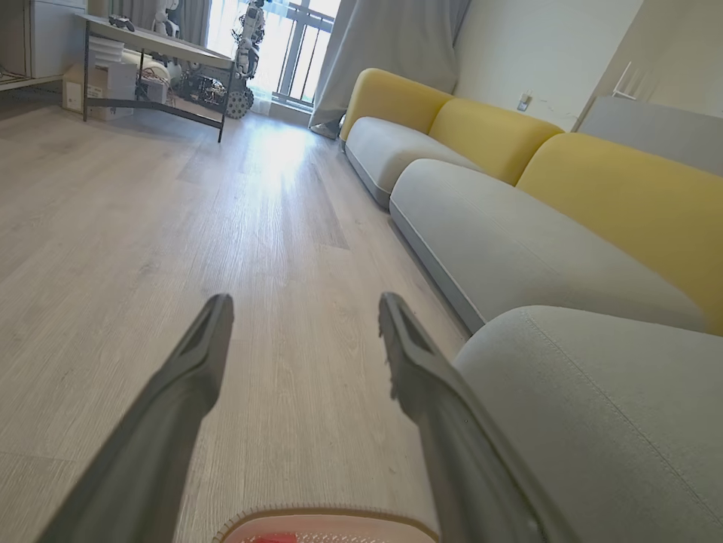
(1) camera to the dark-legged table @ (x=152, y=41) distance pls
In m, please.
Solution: 1.617 m.
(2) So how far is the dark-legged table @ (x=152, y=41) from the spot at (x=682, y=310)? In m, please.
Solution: 2.278 m.
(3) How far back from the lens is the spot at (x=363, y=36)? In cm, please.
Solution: 300.9 cm.
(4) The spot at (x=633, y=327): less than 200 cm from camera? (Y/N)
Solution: Y.
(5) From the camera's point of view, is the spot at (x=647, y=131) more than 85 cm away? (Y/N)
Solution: Y.
